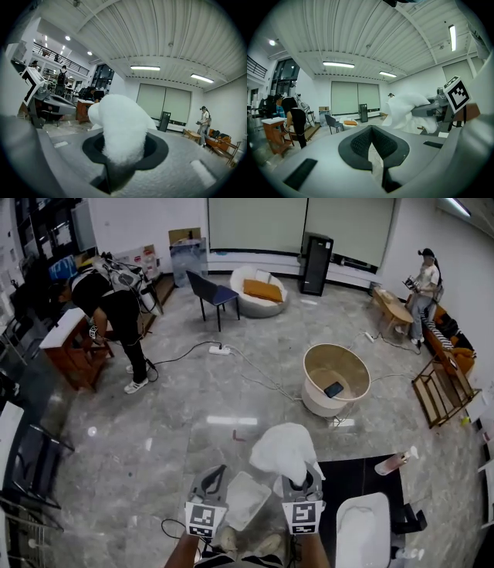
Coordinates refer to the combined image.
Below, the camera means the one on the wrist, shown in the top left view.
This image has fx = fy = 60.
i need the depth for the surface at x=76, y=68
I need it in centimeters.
Roughly 568.1 centimeters.
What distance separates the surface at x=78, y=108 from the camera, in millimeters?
Somewhere near 1699 millimeters.
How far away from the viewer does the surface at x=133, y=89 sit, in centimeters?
Its depth is about 409.8 centimeters.
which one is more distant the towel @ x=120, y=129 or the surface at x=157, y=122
The surface at x=157, y=122 is the farther one.
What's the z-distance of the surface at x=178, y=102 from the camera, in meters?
Roughly 2.906 meters from the viewpoint.
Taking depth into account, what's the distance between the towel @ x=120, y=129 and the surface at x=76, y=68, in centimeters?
Roughly 899.4 centimeters in a straight line.
